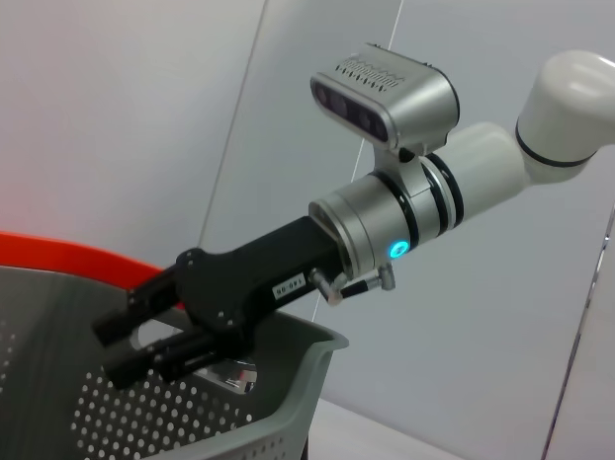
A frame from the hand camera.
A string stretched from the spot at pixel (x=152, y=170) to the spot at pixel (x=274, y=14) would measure 24 centimetres.
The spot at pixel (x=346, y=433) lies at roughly 81 centimetres from the camera.
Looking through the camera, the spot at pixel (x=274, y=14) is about 68 centimetres away.
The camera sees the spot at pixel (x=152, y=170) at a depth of 56 centimetres.
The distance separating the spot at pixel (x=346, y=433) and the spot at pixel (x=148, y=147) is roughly 48 centimetres.
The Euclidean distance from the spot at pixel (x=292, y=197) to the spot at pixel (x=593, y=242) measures 41 centimetres.
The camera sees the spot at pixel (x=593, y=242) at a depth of 82 centimetres.
